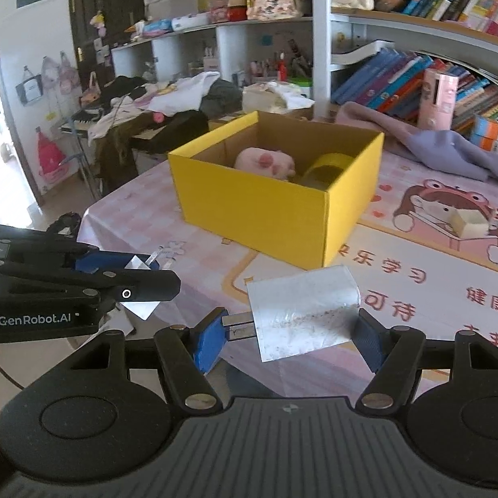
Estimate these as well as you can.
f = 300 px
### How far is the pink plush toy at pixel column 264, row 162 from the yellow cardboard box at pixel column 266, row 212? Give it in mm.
137 millimetres

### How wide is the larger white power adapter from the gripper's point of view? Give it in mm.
44 millimetres

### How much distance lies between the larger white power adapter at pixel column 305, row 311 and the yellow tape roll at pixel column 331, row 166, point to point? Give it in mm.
337 millimetres

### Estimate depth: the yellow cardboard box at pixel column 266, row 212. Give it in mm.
344 millimetres

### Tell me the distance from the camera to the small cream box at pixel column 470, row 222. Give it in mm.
397 millimetres

